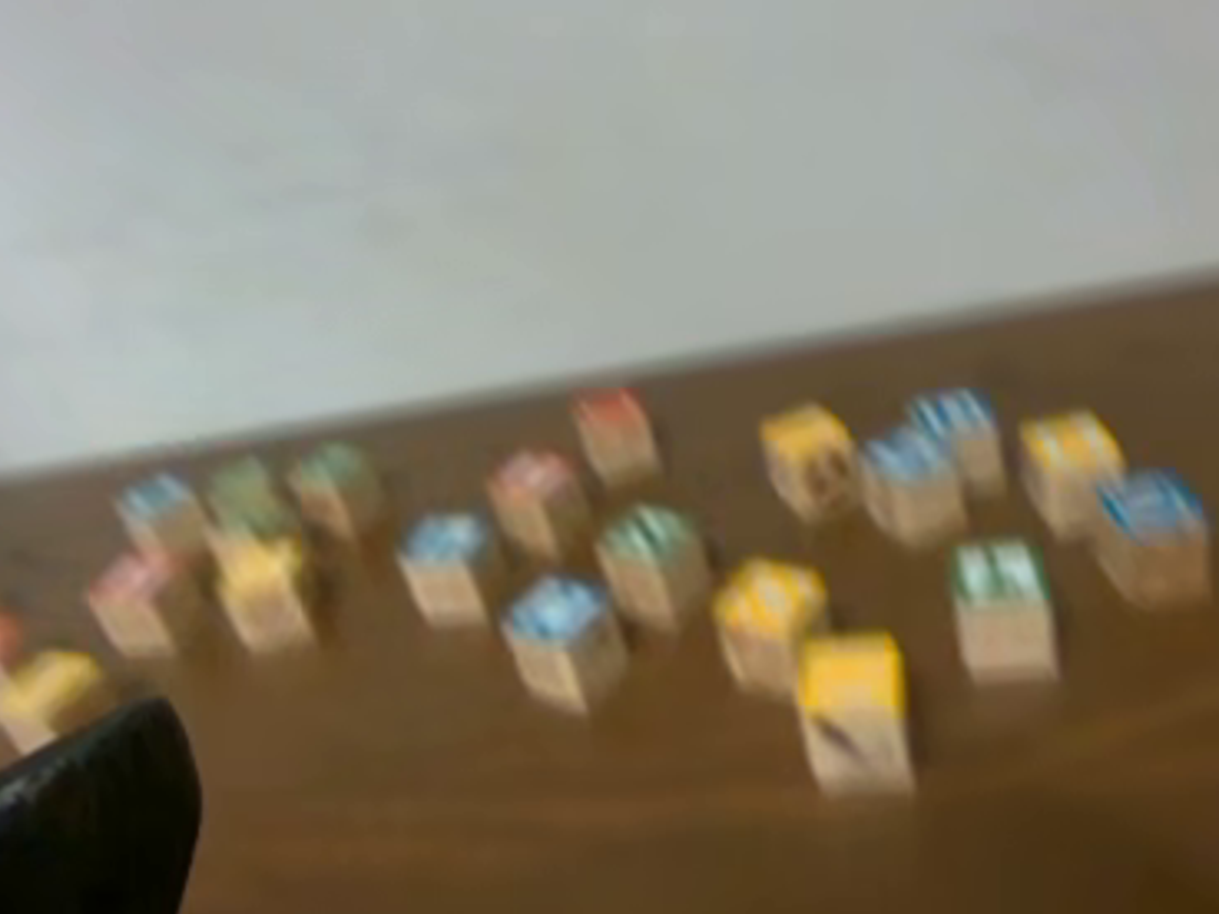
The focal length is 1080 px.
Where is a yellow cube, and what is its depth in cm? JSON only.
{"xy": [809, 452], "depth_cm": 46.2}
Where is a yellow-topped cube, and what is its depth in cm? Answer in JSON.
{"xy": [846, 663], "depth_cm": 33.7}
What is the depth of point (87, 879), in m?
0.077
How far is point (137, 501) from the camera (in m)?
0.543
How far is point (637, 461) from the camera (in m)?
0.538
